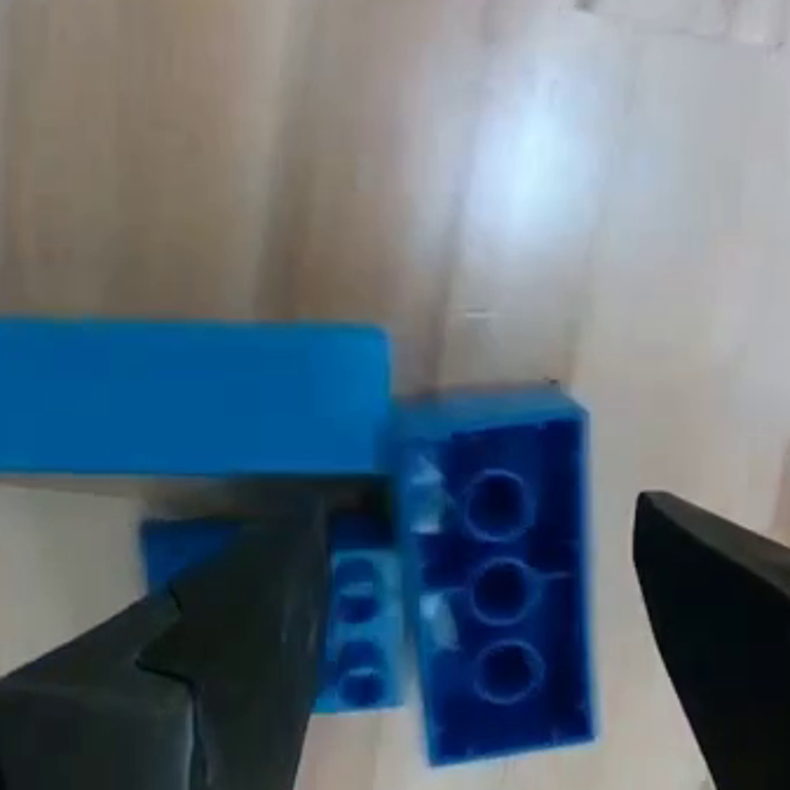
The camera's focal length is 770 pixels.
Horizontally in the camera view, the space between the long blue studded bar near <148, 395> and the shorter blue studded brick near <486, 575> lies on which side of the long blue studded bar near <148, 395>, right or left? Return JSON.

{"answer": "right"}

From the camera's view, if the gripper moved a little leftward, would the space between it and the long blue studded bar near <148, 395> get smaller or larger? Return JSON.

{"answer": "smaller"}

